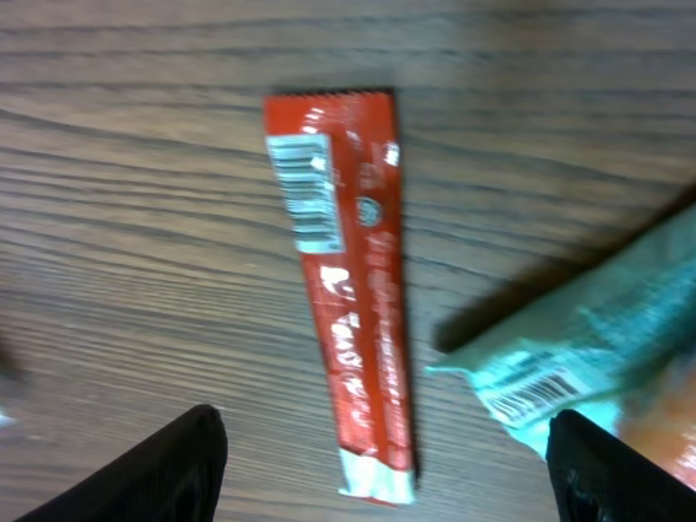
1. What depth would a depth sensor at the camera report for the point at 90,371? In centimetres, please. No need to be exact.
20 cm
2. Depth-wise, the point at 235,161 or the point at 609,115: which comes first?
the point at 609,115
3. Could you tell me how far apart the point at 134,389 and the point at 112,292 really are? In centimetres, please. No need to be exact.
5 cm
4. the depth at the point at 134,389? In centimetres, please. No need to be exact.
20 cm
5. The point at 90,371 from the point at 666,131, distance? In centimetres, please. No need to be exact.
22 cm
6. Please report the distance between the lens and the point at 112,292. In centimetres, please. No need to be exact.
18 cm
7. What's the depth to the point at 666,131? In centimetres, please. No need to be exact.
10 cm
